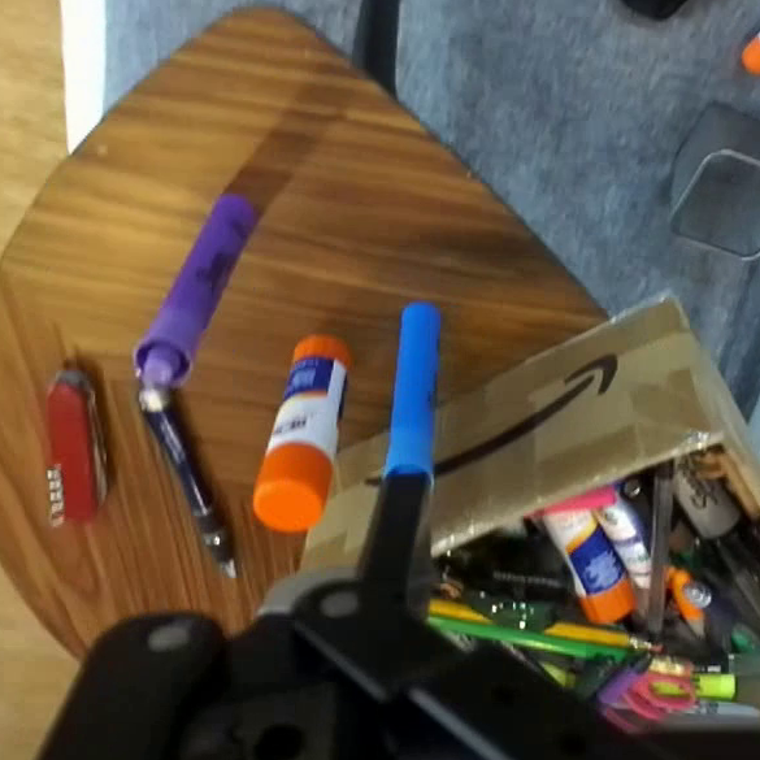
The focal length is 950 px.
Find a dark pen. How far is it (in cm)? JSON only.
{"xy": [189, 473], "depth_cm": 47.2}
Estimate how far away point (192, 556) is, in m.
0.517
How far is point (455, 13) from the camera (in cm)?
77.1
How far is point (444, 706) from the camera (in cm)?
8.9
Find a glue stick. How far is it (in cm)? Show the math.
Position in the image: (305, 428)
Edge pixels: (273, 425), (337, 443)
Apparent size = sqrt((337 - 273)**2 + (443 - 425)**2) = 66 px
Real size ~ 2.6 cm
Depth = focal length * real size / apparent size = 950 * 2.6 / 66 = 37.4 cm
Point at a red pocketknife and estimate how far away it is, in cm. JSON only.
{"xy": [77, 447], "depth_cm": 44.9}
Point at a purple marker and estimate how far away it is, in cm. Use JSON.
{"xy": [198, 285], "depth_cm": 34.1}
